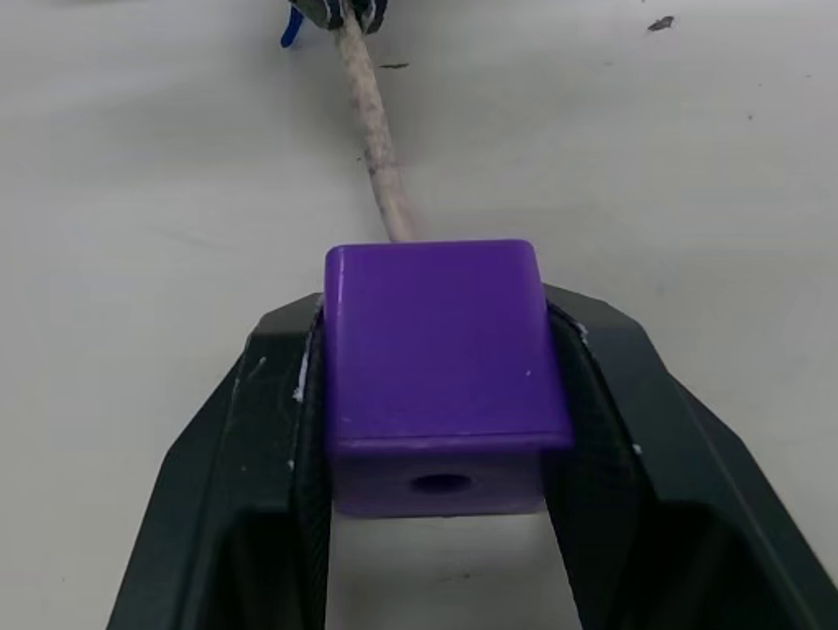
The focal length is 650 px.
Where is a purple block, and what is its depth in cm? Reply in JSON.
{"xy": [446, 367], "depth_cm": 7.5}
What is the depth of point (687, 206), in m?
0.12
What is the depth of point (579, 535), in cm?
7.1
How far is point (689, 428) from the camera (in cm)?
6.2
